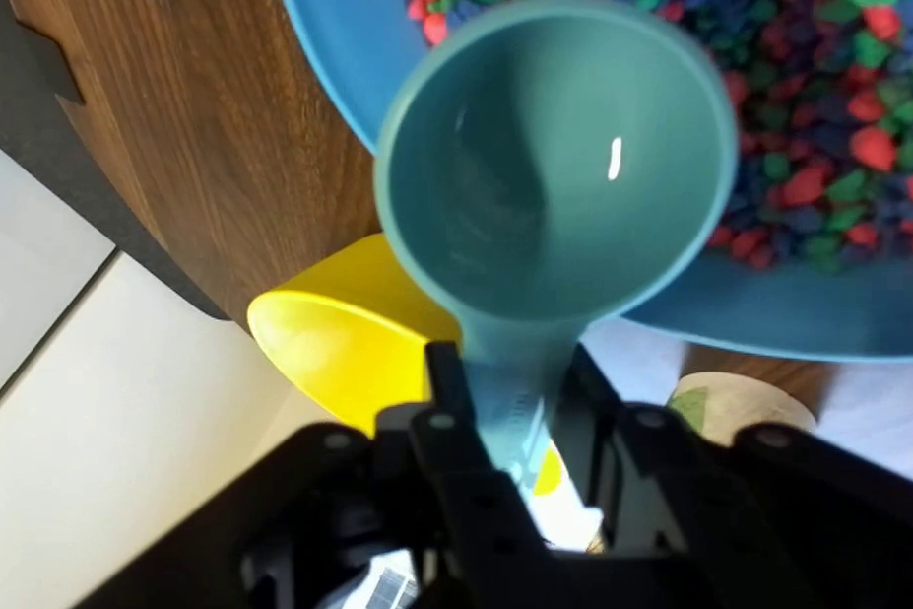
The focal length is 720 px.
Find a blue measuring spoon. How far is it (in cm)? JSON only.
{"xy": [554, 155], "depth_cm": 14.6}
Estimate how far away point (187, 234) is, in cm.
51.3
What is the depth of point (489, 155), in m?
0.147
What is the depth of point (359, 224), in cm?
37.8
